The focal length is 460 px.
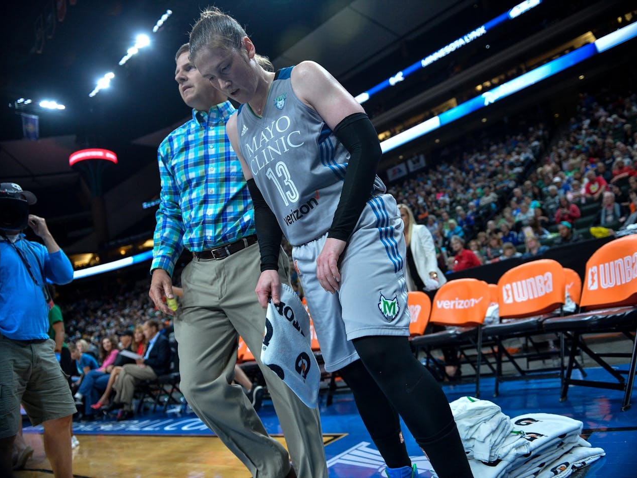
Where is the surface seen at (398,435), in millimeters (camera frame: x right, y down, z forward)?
(248, 605, 1414)

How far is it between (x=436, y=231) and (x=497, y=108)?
670 cm

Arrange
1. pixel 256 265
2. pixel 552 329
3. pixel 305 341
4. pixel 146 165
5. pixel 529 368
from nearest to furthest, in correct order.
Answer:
pixel 305 341
pixel 256 265
pixel 552 329
pixel 529 368
pixel 146 165

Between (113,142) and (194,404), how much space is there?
21.2 metres

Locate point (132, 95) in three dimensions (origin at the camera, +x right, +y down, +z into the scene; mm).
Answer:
(-6291, -4867, 15896)

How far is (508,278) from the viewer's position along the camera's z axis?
354cm

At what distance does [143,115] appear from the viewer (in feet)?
58.1

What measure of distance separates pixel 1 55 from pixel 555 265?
12.4 metres

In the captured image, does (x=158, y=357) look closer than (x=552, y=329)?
No

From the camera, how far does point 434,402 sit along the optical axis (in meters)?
1.12

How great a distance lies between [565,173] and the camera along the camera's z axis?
10696 millimetres

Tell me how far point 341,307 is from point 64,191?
27.7m

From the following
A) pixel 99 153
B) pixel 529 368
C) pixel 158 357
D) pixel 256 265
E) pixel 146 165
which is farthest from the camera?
pixel 146 165

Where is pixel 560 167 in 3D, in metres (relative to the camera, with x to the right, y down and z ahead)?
(6.11, -1.80, 11.48)

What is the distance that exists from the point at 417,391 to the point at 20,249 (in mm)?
2213

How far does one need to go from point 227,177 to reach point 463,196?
1251 centimetres

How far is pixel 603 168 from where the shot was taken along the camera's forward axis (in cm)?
911

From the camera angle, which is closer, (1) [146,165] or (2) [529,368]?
(2) [529,368]

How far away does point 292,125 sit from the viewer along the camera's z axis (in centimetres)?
139

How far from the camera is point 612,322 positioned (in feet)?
7.90

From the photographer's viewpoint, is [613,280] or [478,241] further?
[478,241]

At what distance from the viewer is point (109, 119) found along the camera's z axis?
18.2m

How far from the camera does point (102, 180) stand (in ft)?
77.7
